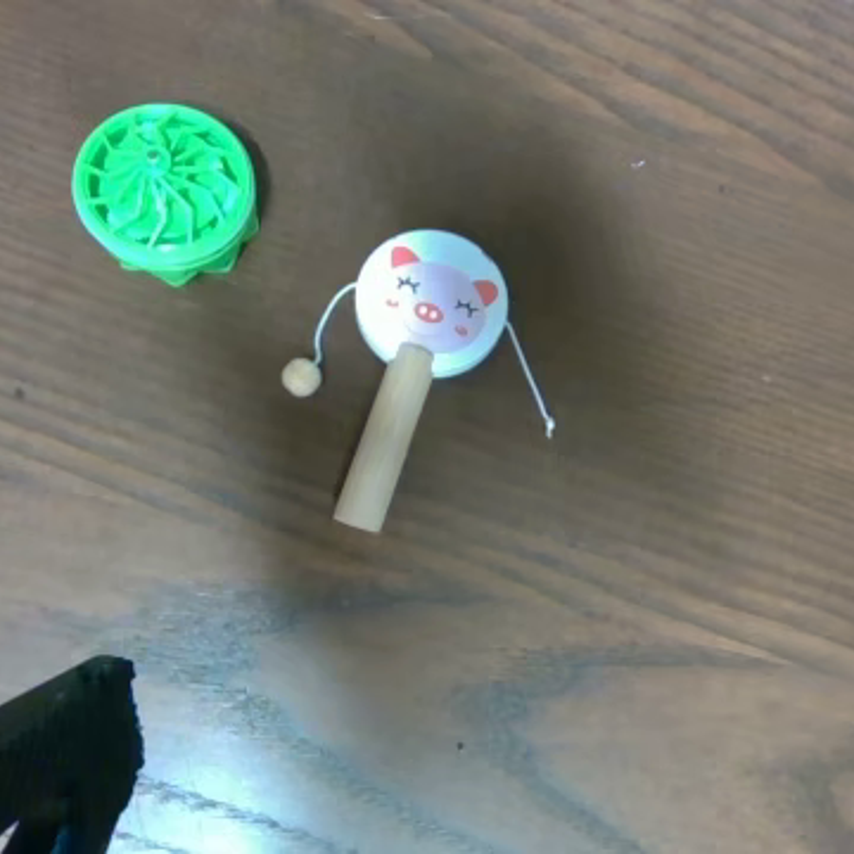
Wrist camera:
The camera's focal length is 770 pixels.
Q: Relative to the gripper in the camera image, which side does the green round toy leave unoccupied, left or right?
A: right
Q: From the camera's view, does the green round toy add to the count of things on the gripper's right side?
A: no
